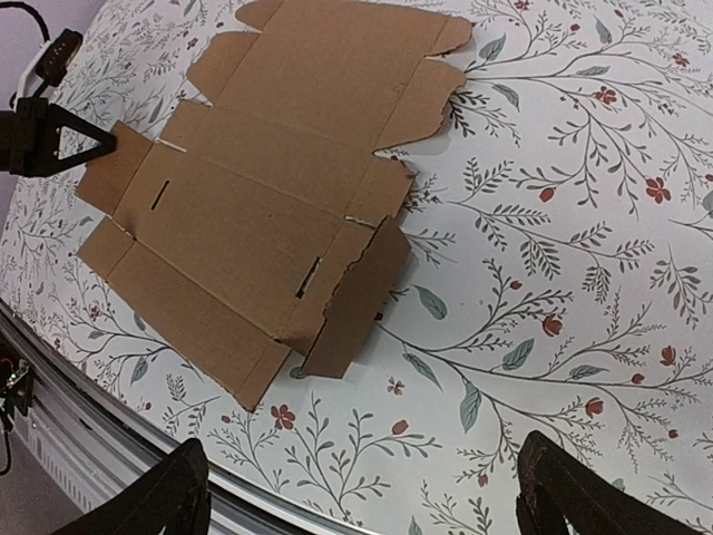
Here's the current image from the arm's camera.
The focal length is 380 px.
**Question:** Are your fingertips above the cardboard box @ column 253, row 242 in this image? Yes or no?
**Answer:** no

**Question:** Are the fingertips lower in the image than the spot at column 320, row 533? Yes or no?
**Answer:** no

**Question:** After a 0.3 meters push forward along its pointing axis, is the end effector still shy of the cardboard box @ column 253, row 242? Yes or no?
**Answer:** no

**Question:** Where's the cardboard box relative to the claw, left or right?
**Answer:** left

